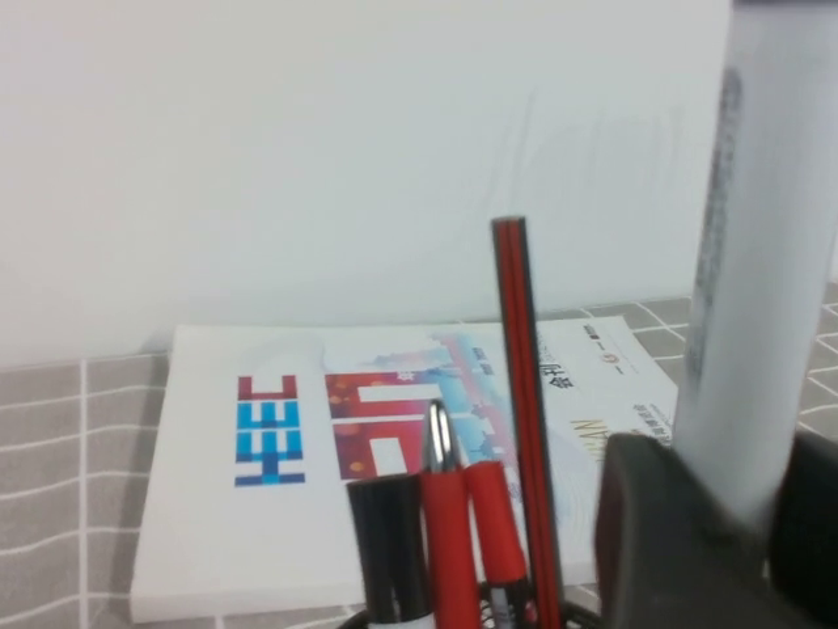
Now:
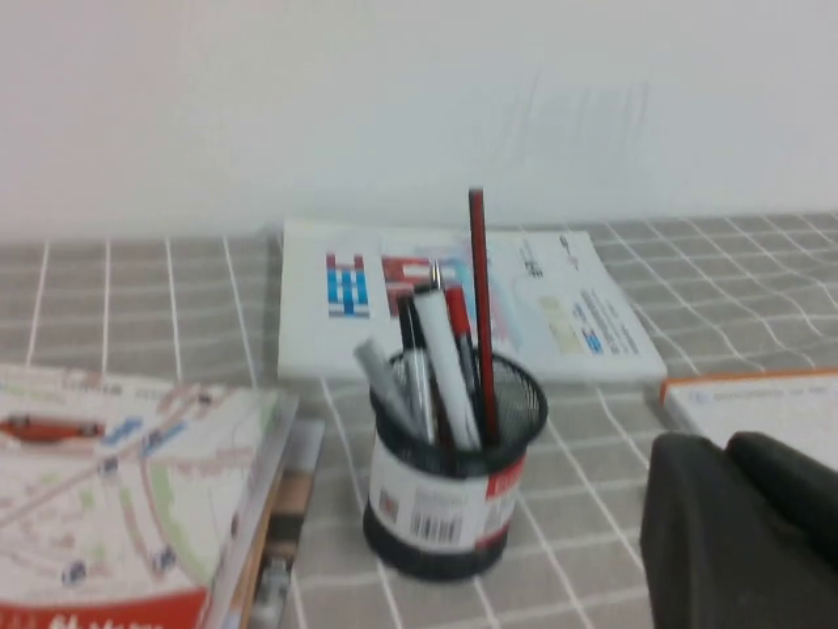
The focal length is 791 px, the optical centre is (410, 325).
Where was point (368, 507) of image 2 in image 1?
out of view
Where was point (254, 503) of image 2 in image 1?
out of view
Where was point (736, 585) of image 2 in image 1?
on the gripper
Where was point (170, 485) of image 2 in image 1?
out of view
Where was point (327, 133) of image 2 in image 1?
[233, 197]
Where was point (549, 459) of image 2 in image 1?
out of view
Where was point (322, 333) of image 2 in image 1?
[222, 521]
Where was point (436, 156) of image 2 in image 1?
[396, 224]
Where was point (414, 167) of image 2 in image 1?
[366, 240]
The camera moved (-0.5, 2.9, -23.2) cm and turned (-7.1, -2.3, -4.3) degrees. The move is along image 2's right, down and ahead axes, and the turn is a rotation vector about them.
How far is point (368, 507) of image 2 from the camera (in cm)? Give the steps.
In image 1: out of view, so can't triangulate
Depth ≈ 42.5 cm
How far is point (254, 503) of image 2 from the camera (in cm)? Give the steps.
In image 1: out of view, so can't triangulate
Depth ≈ 42.3 cm
